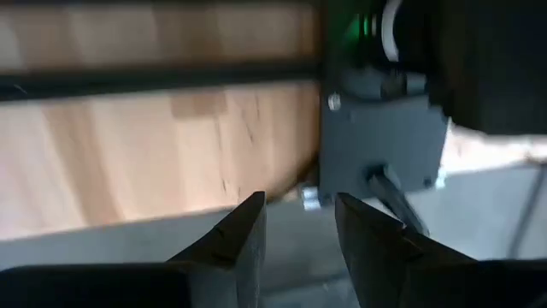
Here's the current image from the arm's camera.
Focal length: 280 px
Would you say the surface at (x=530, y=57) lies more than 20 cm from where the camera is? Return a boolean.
False
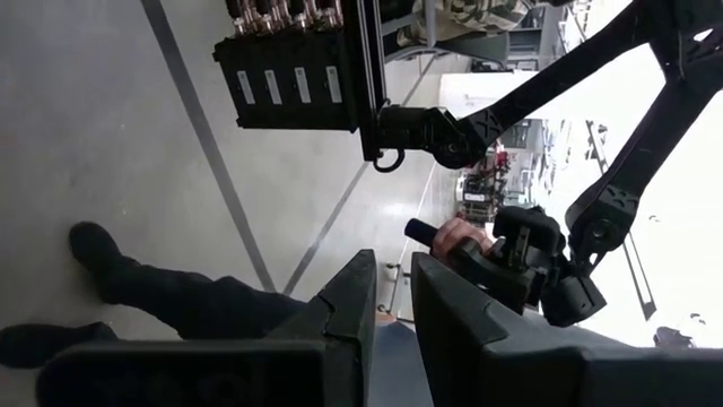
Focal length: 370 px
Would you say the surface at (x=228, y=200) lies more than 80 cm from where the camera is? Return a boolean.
True
